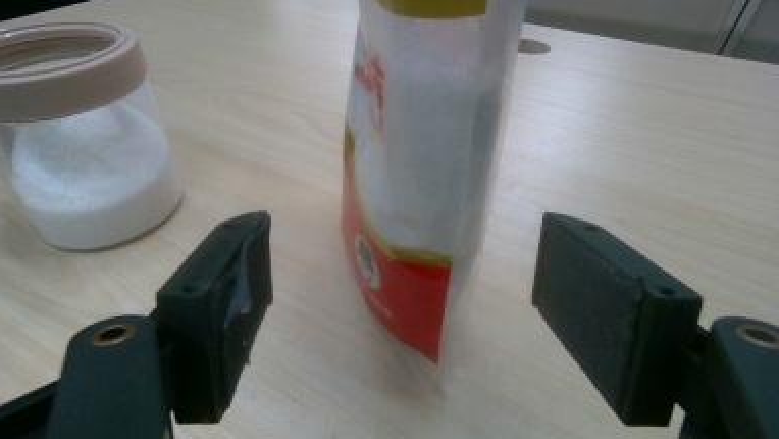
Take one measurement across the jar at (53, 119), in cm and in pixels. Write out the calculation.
Actual span ≈ 11.2 cm
Edge pixels: (26, 26), (92, 247)
Span in the image = √((92 − 26)² + (247 − 26)²) = 231 px
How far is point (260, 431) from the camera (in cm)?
15.8
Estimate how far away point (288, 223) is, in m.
0.25
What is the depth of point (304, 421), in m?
0.16
